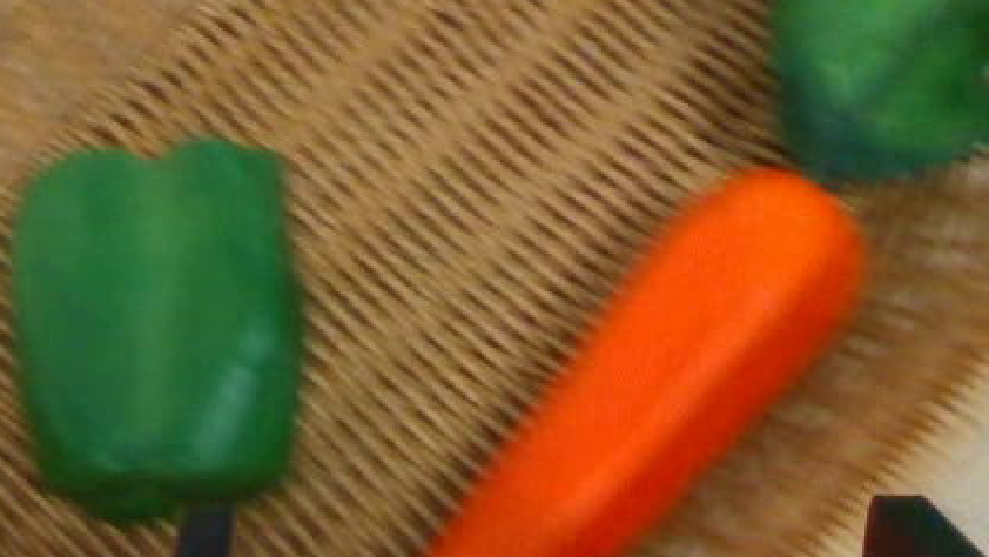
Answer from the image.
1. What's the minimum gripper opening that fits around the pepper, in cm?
6.0
